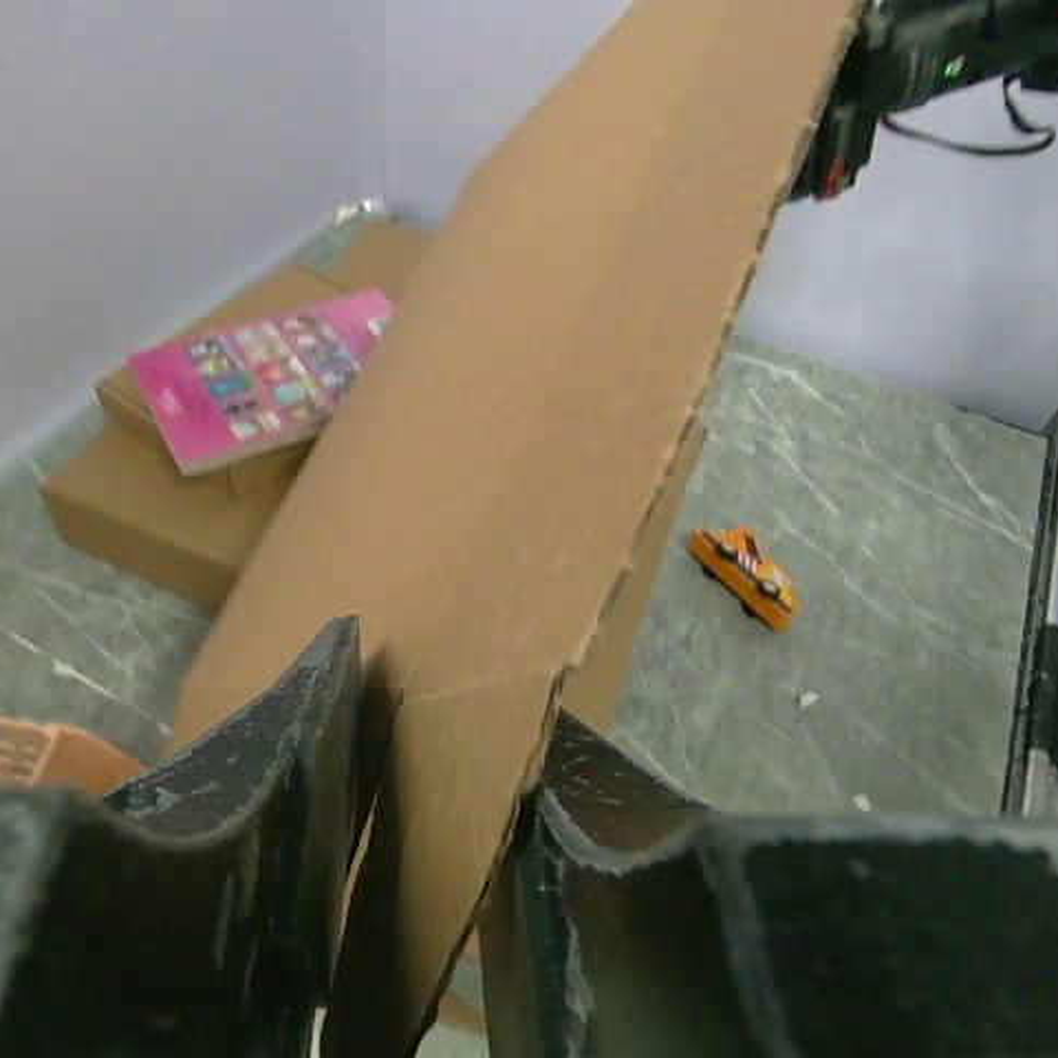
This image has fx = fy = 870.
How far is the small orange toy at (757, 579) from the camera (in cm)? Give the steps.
Physical span ≈ 8.4 cm
Endpoints: (707, 529), (792, 615)
Apparent span = sqrt((792 - 707)^2 + (615 - 529)^2) = 121 px
Depth = focal length * physical span / apparent span = 870 * 8.4 / 121 = 60.4 cm
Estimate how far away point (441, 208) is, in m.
0.961
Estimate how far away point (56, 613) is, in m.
0.577
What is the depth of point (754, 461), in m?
0.700
